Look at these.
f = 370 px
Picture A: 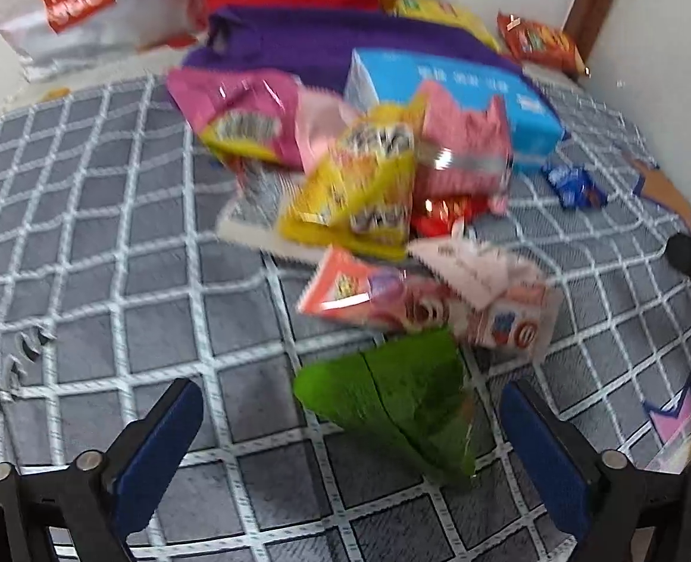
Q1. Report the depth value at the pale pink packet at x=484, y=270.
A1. Approx. 6.6 in.

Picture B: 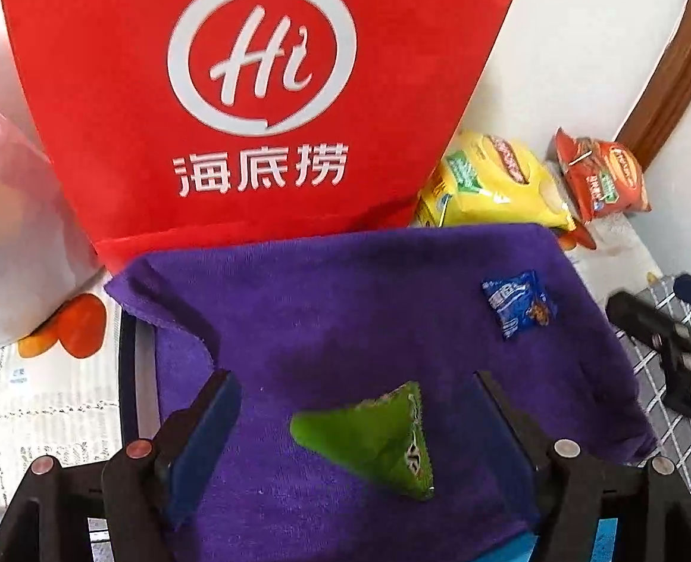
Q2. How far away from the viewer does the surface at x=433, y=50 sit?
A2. Approx. 5.8 in.

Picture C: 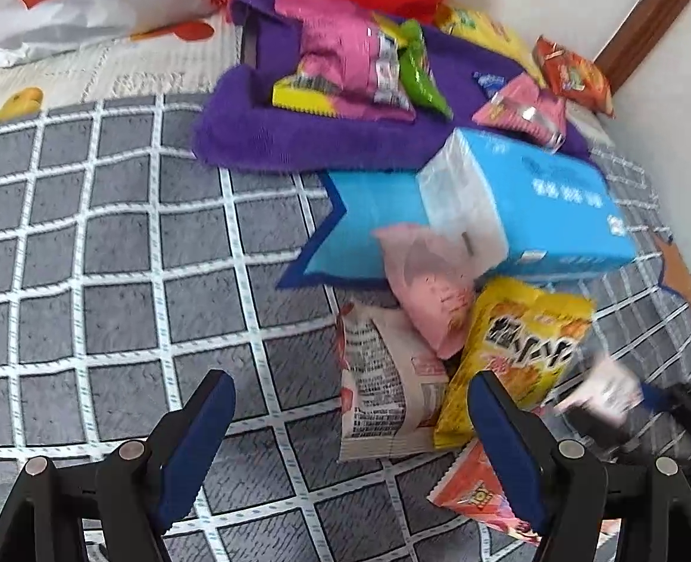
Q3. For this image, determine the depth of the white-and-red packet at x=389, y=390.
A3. Approx. 5.8 in.

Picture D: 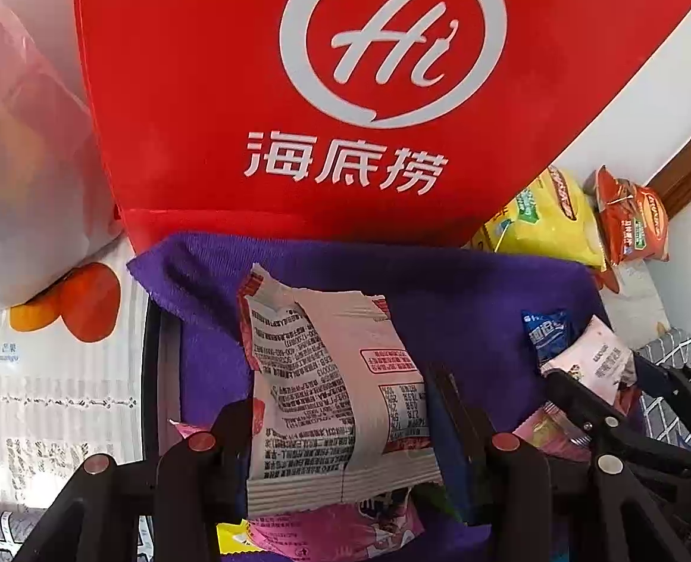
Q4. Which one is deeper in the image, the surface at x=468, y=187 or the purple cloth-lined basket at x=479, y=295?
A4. The purple cloth-lined basket at x=479, y=295.

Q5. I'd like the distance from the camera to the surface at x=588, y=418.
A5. Approx. 5.5 in.

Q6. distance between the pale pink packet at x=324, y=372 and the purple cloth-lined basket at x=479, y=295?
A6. Approx. 7.1 in.

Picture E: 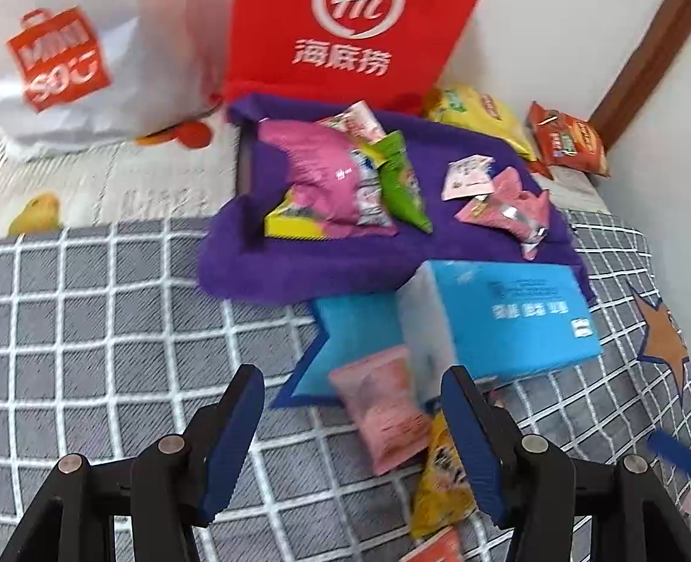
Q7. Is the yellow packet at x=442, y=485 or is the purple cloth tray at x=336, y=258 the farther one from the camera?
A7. The purple cloth tray.

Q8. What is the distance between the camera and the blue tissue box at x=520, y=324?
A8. Approx. 9.0 in.

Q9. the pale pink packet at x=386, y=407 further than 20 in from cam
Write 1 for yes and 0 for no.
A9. 0

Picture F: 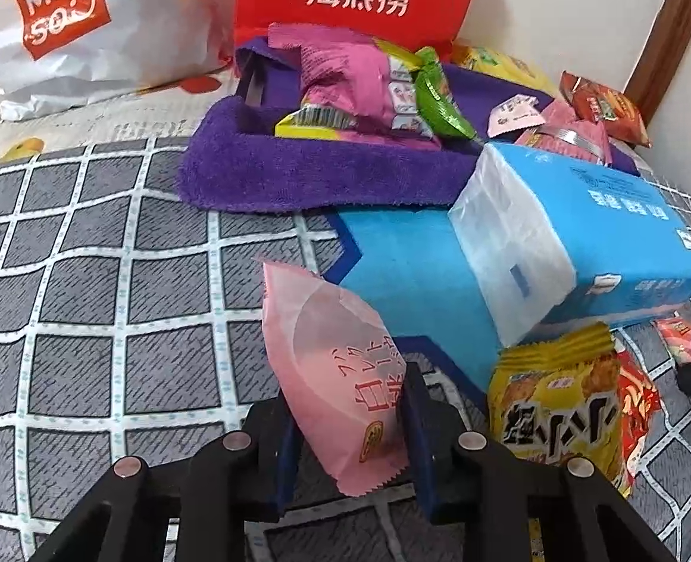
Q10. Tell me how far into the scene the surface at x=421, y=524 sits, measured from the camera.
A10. Approx. 3.8 in.

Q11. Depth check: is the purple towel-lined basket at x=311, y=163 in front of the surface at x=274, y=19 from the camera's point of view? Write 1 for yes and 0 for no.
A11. 1

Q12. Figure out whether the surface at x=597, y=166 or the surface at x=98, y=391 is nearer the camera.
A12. The surface at x=98, y=391.

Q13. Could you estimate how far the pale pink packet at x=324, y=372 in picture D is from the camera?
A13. Approx. 4.2 in.

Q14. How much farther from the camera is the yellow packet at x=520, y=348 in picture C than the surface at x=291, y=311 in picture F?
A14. 2.1 in.

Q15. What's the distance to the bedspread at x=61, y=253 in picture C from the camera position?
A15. Approx. 5.8 in.

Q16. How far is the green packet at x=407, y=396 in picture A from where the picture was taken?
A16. Approx. 4.4 in.

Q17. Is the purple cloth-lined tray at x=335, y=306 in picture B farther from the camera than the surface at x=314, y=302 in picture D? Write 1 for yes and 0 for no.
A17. 1

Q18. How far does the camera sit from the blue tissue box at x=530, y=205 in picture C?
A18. Approx. 7.2 in.

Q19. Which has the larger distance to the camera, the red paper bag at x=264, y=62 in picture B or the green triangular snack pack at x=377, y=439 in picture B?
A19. The green triangular snack pack.

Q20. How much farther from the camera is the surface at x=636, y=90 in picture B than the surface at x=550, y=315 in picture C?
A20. 8.4 in.

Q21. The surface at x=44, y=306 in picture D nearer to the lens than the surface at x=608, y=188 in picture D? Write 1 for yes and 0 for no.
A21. 1

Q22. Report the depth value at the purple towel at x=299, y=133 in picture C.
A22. Approx. 7.4 in.

